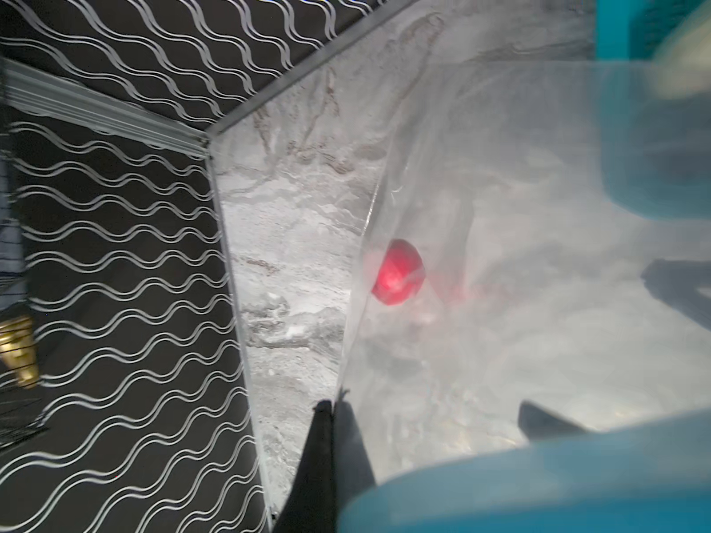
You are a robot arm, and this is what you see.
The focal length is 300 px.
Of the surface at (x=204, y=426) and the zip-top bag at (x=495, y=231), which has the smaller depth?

zip-top bag at (x=495, y=231)

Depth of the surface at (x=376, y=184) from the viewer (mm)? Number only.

388

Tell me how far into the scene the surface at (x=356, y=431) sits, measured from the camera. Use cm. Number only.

8.1

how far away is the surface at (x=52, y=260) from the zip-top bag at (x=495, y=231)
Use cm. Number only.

53.2

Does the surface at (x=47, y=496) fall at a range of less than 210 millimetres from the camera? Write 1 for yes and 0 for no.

0

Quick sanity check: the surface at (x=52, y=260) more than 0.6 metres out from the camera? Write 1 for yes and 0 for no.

0

